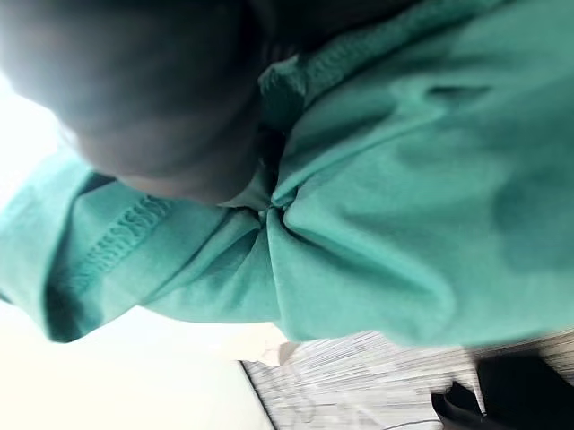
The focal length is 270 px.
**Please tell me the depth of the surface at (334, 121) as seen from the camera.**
About 8.7 centimeters.

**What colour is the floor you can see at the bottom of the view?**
The floor is a streaky grey.

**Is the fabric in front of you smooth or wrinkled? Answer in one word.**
Wrinkled

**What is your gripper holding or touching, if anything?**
The gripper is holding a teal-green piece of fabric.

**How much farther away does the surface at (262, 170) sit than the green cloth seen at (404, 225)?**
About 2.1 centimeters.

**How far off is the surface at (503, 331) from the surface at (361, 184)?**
About 6.0 centimeters.

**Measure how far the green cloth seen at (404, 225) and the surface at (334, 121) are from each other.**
About 3.9 centimeters.

